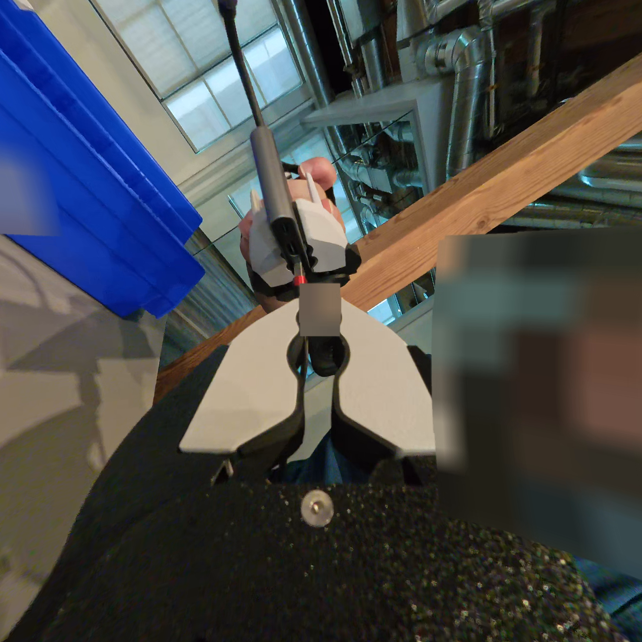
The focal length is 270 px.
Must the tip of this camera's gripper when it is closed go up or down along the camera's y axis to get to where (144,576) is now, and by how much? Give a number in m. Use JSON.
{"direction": "down", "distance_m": 0.049}

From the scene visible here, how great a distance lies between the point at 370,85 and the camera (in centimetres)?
288.2

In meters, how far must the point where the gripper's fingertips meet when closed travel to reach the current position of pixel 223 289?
4.05

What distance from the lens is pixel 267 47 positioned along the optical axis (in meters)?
3.91

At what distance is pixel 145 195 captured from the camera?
1.263 ft

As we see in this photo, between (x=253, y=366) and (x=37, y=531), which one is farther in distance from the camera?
(x=37, y=531)

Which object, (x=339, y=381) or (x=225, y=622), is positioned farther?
(x=339, y=381)

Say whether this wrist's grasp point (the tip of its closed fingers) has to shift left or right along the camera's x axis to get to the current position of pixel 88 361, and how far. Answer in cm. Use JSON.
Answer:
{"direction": "left", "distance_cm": 18.6}

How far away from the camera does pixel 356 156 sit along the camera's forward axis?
3.86m

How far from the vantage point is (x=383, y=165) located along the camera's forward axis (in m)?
3.42

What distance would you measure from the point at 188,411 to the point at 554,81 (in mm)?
2709

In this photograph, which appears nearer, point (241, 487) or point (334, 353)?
point (241, 487)

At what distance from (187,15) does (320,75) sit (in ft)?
6.10

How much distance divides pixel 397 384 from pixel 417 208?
0.99 metres

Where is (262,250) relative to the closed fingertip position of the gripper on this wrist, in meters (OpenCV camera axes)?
(-0.034, -0.032, 0.018)

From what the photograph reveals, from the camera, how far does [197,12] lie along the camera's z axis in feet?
11.56

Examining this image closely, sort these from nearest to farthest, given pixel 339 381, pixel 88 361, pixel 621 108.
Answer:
pixel 339 381 < pixel 88 361 < pixel 621 108

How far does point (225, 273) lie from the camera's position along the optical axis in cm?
459.5

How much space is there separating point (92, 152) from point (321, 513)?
27.2 centimetres

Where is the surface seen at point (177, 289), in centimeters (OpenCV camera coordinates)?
(-14.6, -3.2, 27.4)

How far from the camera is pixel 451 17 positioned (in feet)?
6.61

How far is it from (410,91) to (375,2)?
1.04 metres

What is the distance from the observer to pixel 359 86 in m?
3.04

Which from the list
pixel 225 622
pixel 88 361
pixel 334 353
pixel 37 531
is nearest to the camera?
pixel 225 622

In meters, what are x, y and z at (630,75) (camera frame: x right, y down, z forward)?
(1.026, -0.813, 0.892)

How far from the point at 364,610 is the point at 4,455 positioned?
19.8 cm

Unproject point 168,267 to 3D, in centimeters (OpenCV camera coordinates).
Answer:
(-14.7, -5.2, 25.9)
